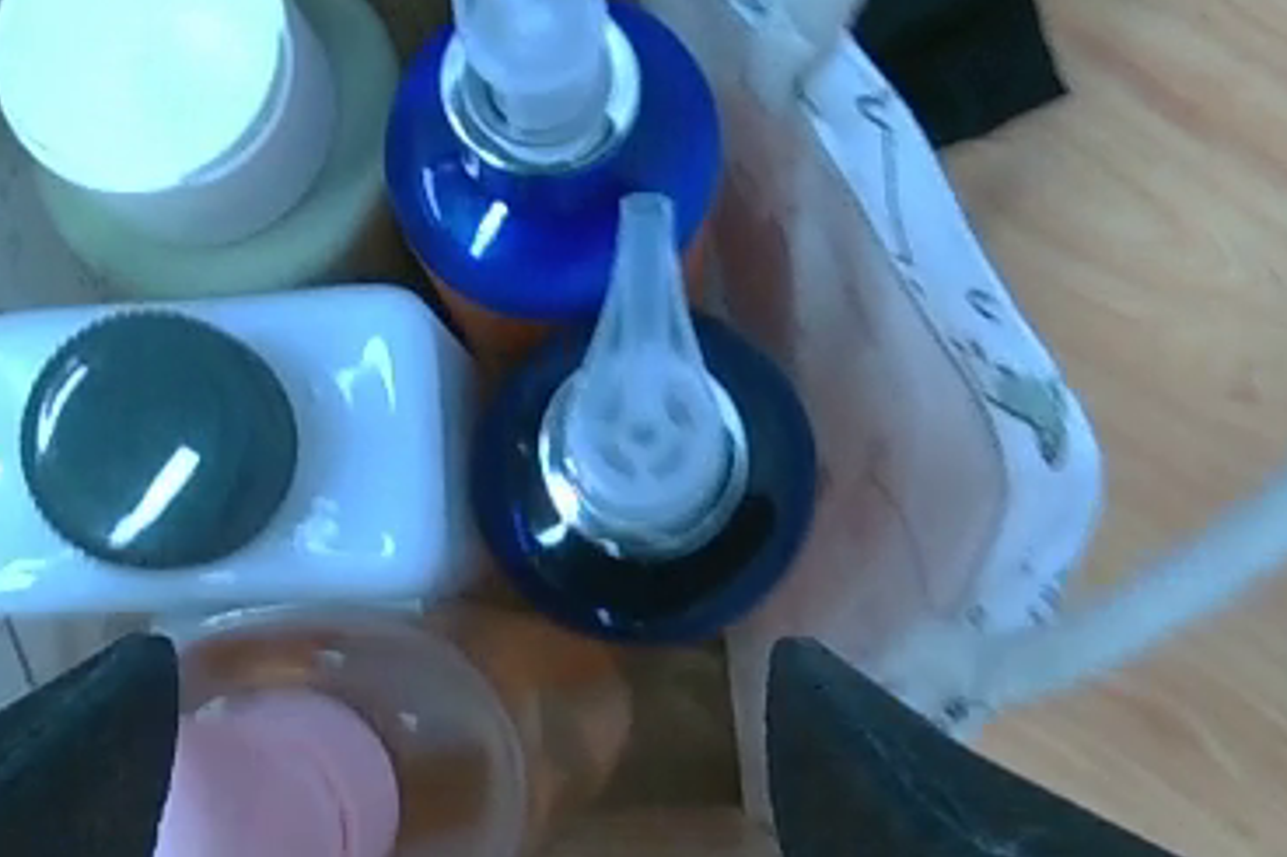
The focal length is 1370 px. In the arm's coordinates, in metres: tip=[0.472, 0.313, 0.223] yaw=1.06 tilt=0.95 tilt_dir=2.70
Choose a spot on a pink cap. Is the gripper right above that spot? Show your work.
Pink cap: at (281, 813)
Where the gripper would land: (512, 652)
Gap right in the picture ≈ -0.022 m
Gap up in the picture ≈ -0.017 m
Picture right, in the arm's axes = (cos(yaw), sin(yaw)) = (cos(1.06), sin(1.06)) = (0.489, 0.872)
Picture up, in the arm's axes = (-sin(yaw), cos(yaw)) = (-0.872, 0.489)
Move = gap right × picture right + gap up × picture up = -0.022 × (0.489, 0.872) + (-0.017) × (-0.872, 0.489) = (0.004, -0.027) m
Goal = tip + move = (0.472, 0.313) + (0.004, -0.027) = (0.476, 0.286) m
Distance to move = √(0.004² + (-0.027)²) = 0.027 m
Lined up (within 0.02 m)? 0.027 ≥ 0.02, so no
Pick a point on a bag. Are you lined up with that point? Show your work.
Bag: at (960, 445)
Where the gripper would land: (512, 652)
Gap right in the picture ≈ 0.073 m
Gap up in the picture ≈ 0.034 m
Picture right, in the arm's axes = (cos(yaw), sin(yaw)) = (cos(1.06), sin(1.06)) = (0.489, 0.872)
Picture up, in the arm's axes = (-sin(yaw), cos(yaw)) = (-0.872, 0.489)
Move = gap right × picture right + gap up × picture up = 0.073 × (0.489, 0.872) + 0.034 × (-0.872, 0.489) = (0.006, 0.080) m
Goal = tip + move = (0.472, 0.313) + (0.006, 0.080) = (0.478, 0.393) m
Distance to move = √(0.006² + 0.080²) = 0.080 m
Lined up (within 0.02 m)? 0.080 ≥ 0.02, so no
